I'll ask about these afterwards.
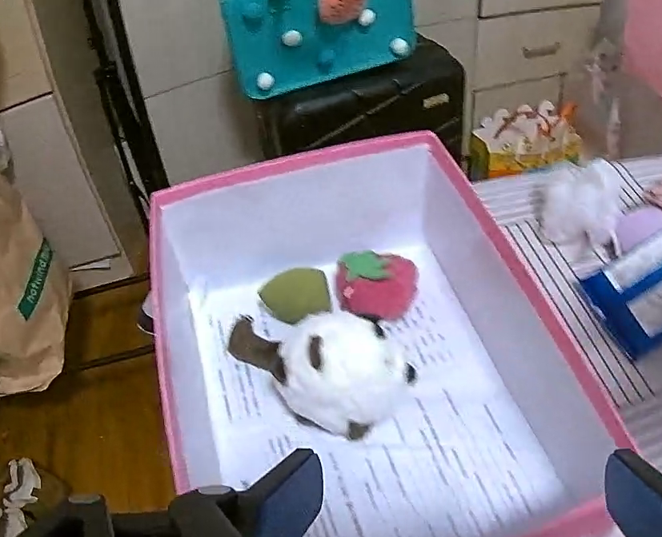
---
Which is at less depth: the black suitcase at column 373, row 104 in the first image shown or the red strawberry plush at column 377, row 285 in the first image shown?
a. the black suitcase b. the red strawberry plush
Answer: b. the red strawberry plush
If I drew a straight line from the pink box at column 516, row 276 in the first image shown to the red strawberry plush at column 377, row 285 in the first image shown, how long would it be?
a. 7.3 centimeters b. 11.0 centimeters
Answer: b. 11.0 centimeters
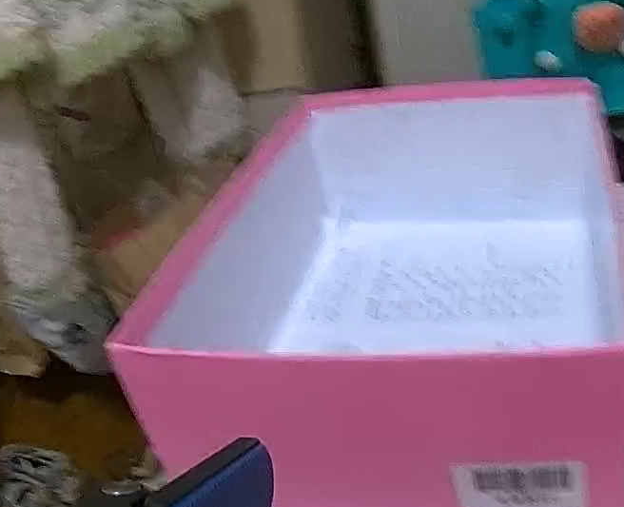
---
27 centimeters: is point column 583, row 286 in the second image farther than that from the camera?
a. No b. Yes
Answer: b. Yes
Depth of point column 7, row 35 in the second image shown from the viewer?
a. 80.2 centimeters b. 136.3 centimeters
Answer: a. 80.2 centimeters
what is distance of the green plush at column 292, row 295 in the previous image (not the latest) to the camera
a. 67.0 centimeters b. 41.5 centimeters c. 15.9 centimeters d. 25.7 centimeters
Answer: b. 41.5 centimeters
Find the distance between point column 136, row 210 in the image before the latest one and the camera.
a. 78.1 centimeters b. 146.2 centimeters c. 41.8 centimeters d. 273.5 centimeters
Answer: b. 146.2 centimeters
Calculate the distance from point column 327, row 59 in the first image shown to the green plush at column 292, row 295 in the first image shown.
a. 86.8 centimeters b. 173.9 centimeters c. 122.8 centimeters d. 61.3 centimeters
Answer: d. 61.3 centimeters
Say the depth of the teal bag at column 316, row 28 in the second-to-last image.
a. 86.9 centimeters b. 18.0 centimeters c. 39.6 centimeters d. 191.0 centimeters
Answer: a. 86.9 centimeters
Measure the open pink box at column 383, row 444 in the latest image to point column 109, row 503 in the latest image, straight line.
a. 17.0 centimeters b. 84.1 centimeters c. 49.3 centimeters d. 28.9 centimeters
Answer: a. 17.0 centimeters
